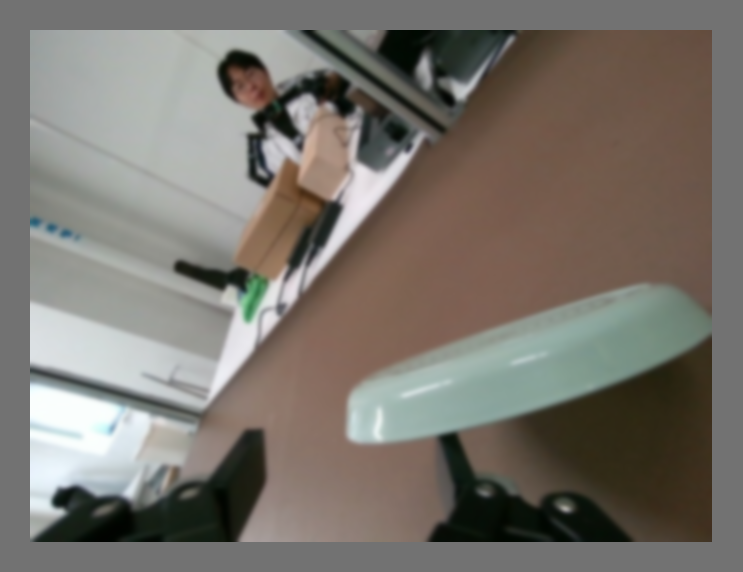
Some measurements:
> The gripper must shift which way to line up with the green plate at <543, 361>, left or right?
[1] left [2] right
[2]
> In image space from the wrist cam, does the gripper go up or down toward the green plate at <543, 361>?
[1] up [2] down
[1]
